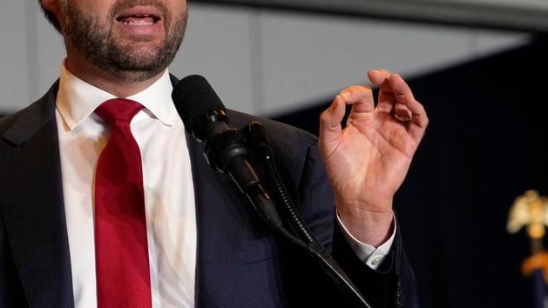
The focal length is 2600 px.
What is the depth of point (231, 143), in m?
3.33
